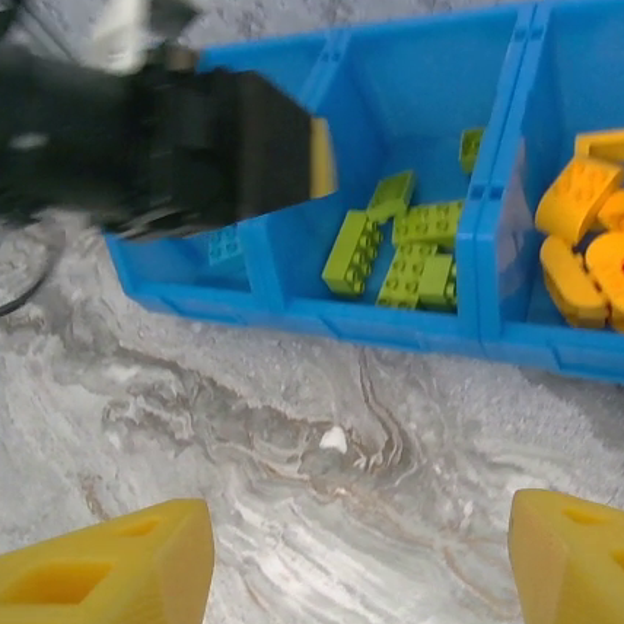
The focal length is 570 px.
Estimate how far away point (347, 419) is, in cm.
40.7
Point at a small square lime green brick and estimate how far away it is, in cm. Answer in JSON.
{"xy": [436, 282], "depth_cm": 40.4}
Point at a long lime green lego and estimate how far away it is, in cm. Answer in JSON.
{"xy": [398, 293], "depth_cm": 41.8}
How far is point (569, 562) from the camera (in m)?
0.069
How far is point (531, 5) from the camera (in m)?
0.386
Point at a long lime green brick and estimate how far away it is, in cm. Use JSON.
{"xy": [353, 254], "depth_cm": 43.9}
